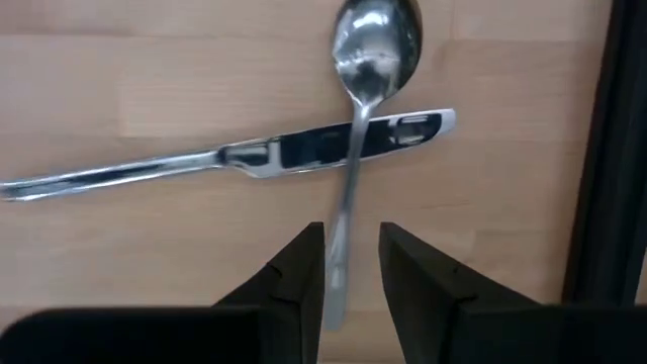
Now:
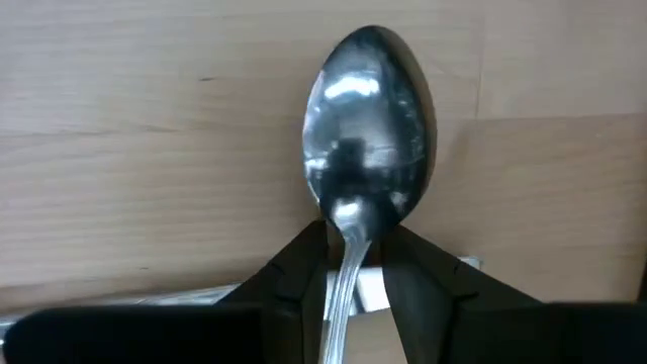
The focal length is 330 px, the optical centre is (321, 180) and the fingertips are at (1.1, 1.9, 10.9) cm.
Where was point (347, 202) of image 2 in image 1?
[364, 94]
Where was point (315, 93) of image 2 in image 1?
[346, 22]
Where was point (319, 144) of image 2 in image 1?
[346, 55]
